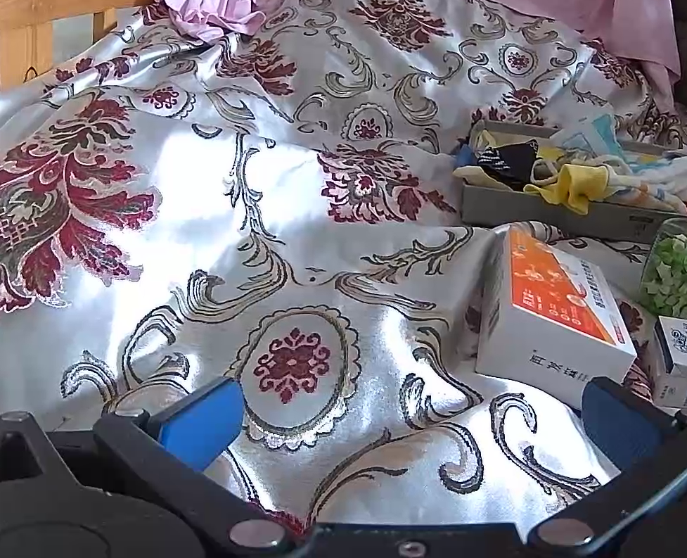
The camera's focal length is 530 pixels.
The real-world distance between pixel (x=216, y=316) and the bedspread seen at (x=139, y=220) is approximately 6.9 cm.
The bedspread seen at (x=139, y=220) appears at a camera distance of 27.6 cm.
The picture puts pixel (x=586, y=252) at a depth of 41.5 cm.
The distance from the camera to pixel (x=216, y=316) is 29.0 cm.
